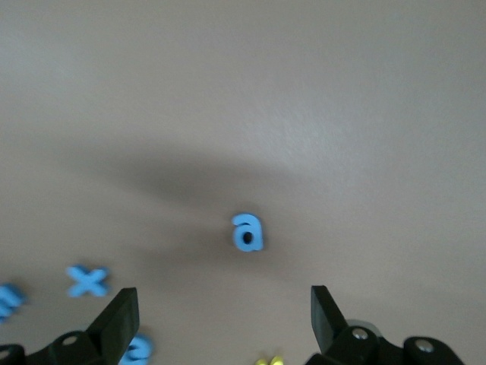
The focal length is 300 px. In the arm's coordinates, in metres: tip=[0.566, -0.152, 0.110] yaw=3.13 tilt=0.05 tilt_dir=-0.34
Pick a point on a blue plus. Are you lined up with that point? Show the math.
Blue plus: pixel (89, 280)
Where the gripper would land: (236, 240)
Offset right in the picture ~ -0.138 m
Offset up in the picture ~ -0.040 m
Picture right, in the arm's axes = (cos(yaw), sin(yaw)) = (cos(3.13), sin(3.13)) = (-1.000, 0.012)
Picture up, in the arm's axes = (-sin(yaw), cos(yaw)) = (-0.012, -1.000)
Move = offset right * picture right + offset up * picture up = -0.138 * (-1.000, 0.012) + (-0.040) * (-0.012, -1.000) = (0.138, 0.038) m
New position = tip + move = (0.566, -0.152) + (0.138, 0.038) = (0.704, -0.114) m
Length of the move = sqrt(0.138**2 + 0.038**2) = 0.143 m
Lined up (within 0.02 m)? 0.143 >= 0.02, so no
